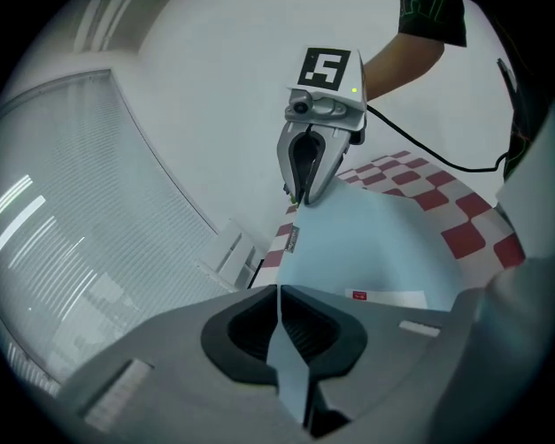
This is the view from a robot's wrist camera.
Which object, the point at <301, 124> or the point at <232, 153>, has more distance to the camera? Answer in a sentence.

Of the two, the point at <301, 124> and the point at <232, 153>, the farther is the point at <232, 153>.

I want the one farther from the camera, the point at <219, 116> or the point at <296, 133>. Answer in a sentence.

Checking the point at <219, 116> against the point at <296, 133>, the farther from the camera turns out to be the point at <219, 116>.

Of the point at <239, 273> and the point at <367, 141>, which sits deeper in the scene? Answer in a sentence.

Of the point at <239, 273> and the point at <367, 141>, the one farther from the camera is the point at <239, 273>.

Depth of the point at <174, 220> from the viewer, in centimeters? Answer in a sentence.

Looking through the camera, the point at <174, 220> is about 58.0 cm away.

